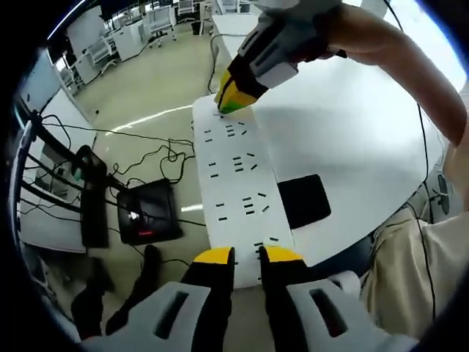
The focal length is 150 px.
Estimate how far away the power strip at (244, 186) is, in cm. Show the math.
True size ≈ 7.2 cm
Endpoints: (202, 199), (275, 177)
Apparent size = √((275 − 202)² + (199 − 177)²) = 76 px
Distance = focal length × true size / apparent size = 150 × 7.2 / 76 = 14.2 cm
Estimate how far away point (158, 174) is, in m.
0.922
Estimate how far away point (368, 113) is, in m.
0.237
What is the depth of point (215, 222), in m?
0.132
